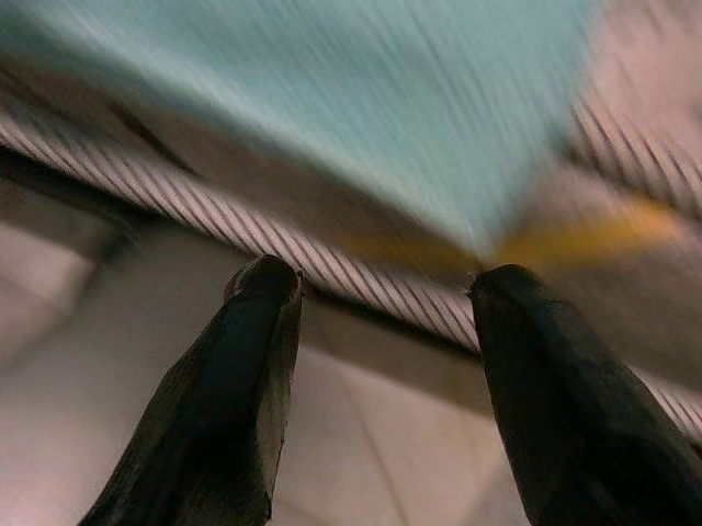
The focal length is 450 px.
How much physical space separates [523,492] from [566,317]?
3.1cm

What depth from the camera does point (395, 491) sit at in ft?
1.75

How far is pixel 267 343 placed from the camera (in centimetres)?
6.7

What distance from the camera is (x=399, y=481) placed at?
53.6 cm

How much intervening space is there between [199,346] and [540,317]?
5.3 cm

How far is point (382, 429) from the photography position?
0.54 metres

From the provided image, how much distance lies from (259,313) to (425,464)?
1.763 ft

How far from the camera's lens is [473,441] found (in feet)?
1.83

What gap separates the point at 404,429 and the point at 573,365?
0.52 meters

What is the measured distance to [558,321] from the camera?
7.1 cm

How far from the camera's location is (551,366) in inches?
2.56

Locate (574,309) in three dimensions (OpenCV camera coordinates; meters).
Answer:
(0.038, 0.008, 0.076)

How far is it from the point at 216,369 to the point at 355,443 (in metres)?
0.51

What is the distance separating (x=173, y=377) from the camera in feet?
0.21

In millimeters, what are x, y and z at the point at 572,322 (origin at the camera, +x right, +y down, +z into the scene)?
(35, 10, 71)

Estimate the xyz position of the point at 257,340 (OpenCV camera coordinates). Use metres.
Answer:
(-0.014, 0.012, 0.067)

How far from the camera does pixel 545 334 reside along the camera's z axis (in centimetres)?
6.9
